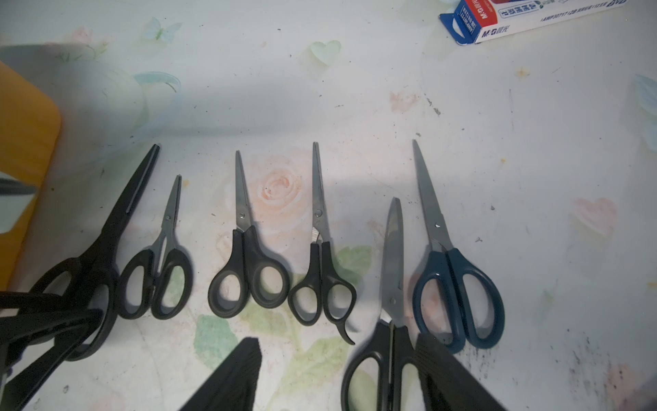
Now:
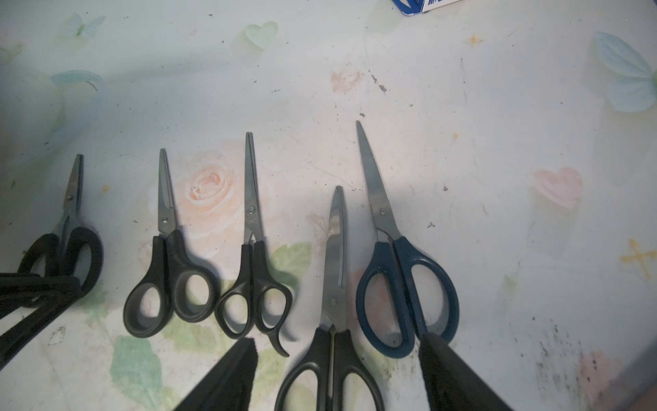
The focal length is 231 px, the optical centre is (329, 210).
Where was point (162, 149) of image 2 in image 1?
[237, 151]
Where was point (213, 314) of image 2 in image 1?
[285, 303]
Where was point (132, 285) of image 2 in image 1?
[214, 271]
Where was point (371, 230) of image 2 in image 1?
[425, 240]
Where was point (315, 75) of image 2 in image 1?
[375, 94]
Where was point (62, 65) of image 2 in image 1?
[143, 65]
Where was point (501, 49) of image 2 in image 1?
[546, 84]
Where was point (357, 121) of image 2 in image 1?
[414, 140]
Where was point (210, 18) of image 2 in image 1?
[277, 32]
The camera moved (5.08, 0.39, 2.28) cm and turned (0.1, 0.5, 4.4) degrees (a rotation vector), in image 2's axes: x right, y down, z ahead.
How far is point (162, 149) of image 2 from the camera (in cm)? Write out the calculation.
Match in image 1: (237, 151)
Lens distortion: small
Without the rotation = (237, 151) rotated by (-0.1, -0.5, -4.4) degrees = (230, 159)
Disparity in x = 230 - 162 = 68 px
Pixels from centre = 230 - 329 = -99 px
Depth = (focal length × move right - pixels from centre × move ahead) / disparity = (231 × 5.08 - (-99) × 2.28) / 68 = (1173.48 - (-225.72)) / 68 = 1399.2 / 68 = 20.6 cm
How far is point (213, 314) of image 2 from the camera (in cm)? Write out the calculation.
Match in image 1: (285, 303)
Lens distortion: small, but non-square pixels can throw off triangulation
Estimated depth ≈ 16.6 cm
